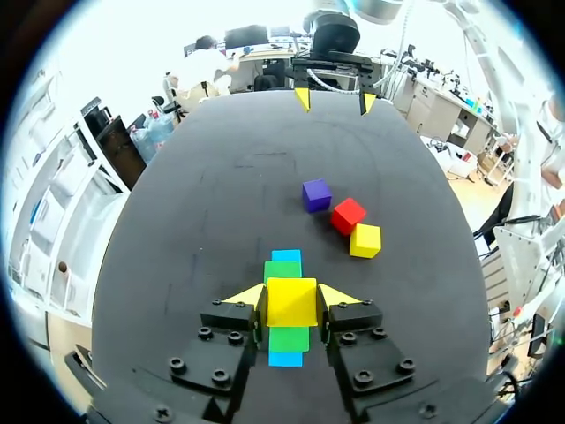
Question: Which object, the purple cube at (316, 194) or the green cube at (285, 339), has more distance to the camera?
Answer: the purple cube

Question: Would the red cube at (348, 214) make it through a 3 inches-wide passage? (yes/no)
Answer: yes

